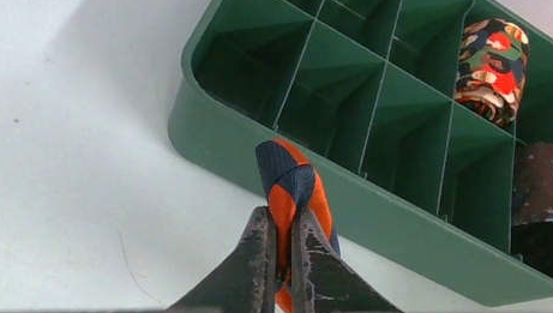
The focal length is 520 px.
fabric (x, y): (288,176)
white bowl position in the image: Not in frame
